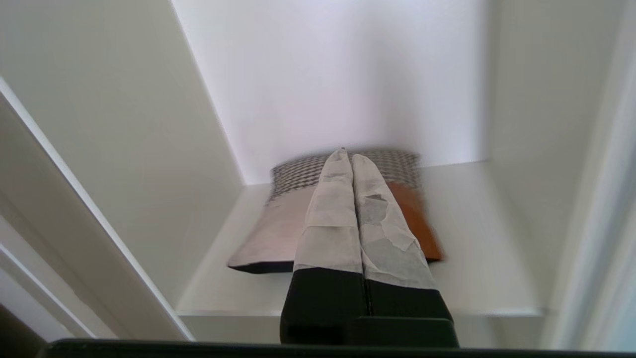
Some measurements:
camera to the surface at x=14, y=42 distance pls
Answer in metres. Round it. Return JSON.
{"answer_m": 0.44}

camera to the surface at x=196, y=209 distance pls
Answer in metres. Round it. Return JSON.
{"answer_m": 0.76}

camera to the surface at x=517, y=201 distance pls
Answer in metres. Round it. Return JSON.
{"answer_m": 0.60}

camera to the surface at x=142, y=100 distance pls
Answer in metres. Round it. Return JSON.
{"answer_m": 0.63}

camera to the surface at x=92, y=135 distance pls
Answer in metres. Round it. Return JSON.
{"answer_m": 0.53}

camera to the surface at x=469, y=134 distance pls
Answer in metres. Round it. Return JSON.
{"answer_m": 0.83}

